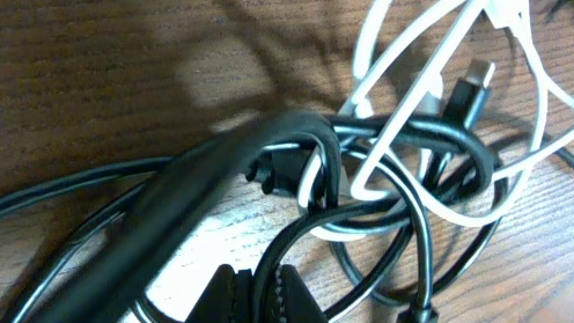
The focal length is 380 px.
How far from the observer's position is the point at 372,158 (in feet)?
0.36

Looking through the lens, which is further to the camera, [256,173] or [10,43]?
[256,173]

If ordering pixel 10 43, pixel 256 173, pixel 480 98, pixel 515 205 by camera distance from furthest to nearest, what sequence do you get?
pixel 515 205 → pixel 480 98 → pixel 256 173 → pixel 10 43

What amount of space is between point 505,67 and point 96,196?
0.520 feet

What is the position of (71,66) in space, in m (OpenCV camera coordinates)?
(-0.051, -0.022, 0.084)

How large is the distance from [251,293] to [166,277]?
0.04 meters

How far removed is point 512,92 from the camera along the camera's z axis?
0.16 meters

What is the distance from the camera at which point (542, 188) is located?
0.19 meters

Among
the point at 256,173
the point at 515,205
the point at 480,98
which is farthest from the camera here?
the point at 515,205

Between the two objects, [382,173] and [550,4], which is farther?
[550,4]

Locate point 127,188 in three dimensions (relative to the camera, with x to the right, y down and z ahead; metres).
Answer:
(-0.043, 0.007, 0.098)

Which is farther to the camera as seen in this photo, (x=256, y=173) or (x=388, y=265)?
(x=388, y=265)

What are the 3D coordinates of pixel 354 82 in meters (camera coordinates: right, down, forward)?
(0.021, -0.025, 0.120)

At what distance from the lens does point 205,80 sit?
0.330 ft

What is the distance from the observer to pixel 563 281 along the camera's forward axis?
0.23 m

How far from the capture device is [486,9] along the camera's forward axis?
5.59 inches

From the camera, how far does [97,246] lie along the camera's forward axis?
99mm

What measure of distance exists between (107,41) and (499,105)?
0.15 metres

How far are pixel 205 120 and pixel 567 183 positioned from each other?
0.20 meters

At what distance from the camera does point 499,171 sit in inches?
6.38

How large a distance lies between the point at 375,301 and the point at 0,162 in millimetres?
140

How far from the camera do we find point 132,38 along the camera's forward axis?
89mm

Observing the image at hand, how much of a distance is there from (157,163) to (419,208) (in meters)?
0.09
